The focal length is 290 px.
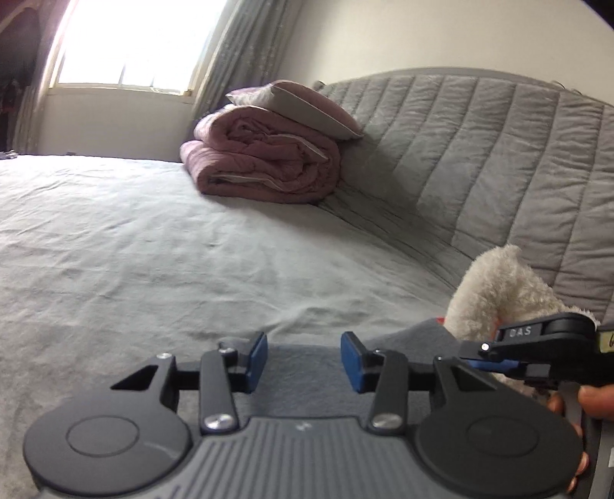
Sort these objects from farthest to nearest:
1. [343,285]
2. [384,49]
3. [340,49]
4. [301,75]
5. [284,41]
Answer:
[284,41], [301,75], [340,49], [384,49], [343,285]

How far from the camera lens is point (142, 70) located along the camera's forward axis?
1761 mm

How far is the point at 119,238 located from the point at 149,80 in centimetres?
240.6

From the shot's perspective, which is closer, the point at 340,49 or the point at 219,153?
the point at 219,153

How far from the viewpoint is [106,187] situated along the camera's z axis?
2.105 feet

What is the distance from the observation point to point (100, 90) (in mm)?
1571

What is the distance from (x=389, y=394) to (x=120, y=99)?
2.67m

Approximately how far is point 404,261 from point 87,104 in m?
2.60

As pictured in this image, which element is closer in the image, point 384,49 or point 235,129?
point 235,129

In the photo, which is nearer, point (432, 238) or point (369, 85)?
point (432, 238)

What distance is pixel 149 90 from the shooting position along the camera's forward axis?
180.6 centimetres

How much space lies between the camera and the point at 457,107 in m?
0.68

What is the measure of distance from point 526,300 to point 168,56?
2.86 m

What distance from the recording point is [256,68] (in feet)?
6.58

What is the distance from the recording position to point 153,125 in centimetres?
192.3

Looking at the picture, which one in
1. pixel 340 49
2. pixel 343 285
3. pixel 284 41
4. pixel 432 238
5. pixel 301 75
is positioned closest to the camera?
pixel 343 285

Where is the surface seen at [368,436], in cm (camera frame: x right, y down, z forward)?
(1.5, 3.7, 5.5)

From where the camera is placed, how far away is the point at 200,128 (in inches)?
40.30

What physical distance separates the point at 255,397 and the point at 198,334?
0.387 ft

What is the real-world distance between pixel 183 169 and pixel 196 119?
45.74 inches

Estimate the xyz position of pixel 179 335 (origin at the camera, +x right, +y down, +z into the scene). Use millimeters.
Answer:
(-119, 63, 255)

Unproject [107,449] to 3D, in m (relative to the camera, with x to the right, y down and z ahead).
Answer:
(-0.042, 0.039, 0.042)

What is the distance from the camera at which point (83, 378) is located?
0.538 ft
